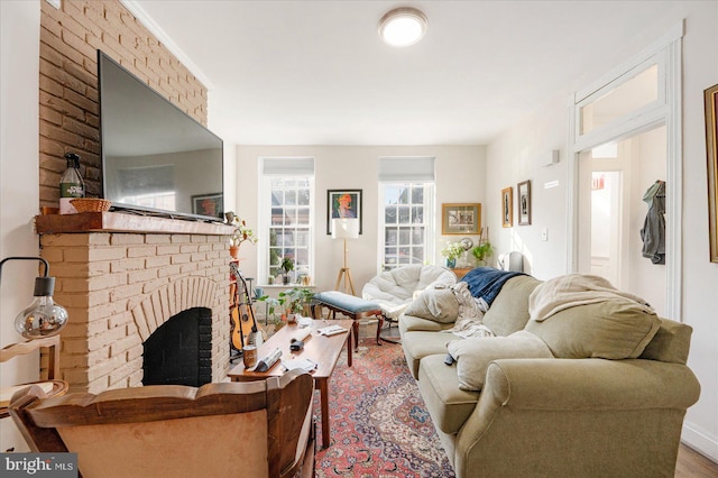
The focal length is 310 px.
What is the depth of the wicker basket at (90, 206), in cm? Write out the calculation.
Endpoints: (71, 205), (111, 204)
Physical span: about 17.0 cm
Span in pixels = sqrt((111 - 71)^2 + (205 - 204)^2) = 40 px
Distance from the camera = focal length * physical span / span in pixels = 310 * 17.0 / 40 = 131.8 cm
